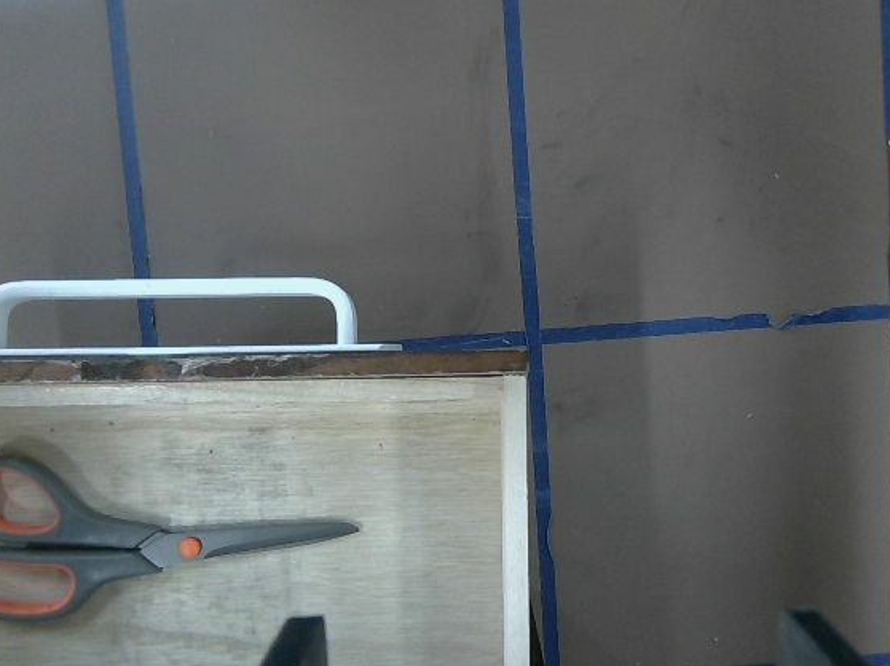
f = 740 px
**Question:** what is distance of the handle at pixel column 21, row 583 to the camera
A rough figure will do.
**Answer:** 35cm

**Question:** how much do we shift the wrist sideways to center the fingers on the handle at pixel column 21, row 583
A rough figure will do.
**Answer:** left by 24cm

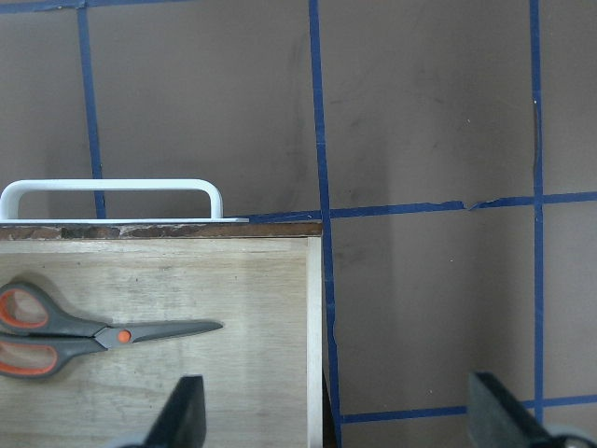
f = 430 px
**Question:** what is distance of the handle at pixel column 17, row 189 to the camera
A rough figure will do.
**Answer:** 33cm

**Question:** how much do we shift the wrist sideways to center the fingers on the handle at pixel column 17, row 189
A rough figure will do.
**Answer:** left by 23cm

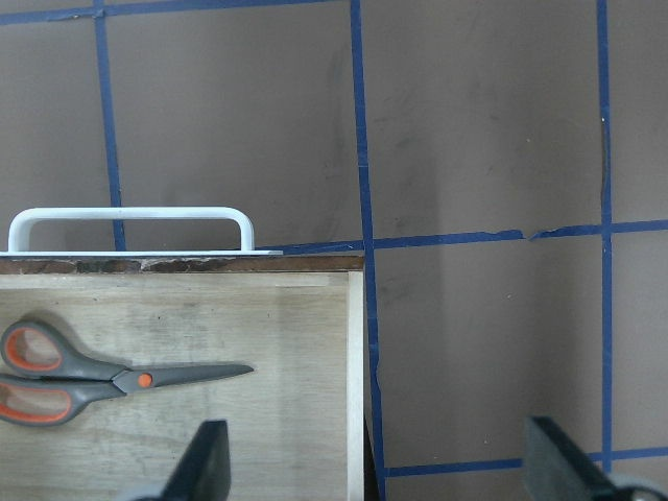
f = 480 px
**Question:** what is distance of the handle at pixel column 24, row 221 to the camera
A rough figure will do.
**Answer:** 33cm

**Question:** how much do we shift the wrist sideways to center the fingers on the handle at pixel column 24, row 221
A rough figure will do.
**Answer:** left by 23cm

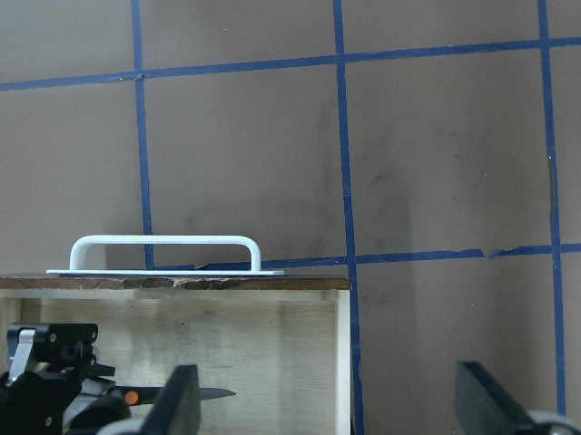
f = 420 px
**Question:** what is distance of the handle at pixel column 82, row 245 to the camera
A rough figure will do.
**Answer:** 37cm

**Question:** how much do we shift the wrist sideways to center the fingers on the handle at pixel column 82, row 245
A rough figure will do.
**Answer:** left by 20cm

